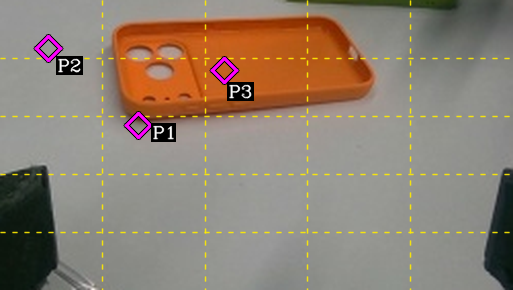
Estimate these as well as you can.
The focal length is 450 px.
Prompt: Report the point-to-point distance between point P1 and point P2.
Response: 88 mm.

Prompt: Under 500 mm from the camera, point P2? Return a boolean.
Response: True

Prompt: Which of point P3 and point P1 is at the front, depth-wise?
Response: Point P1.

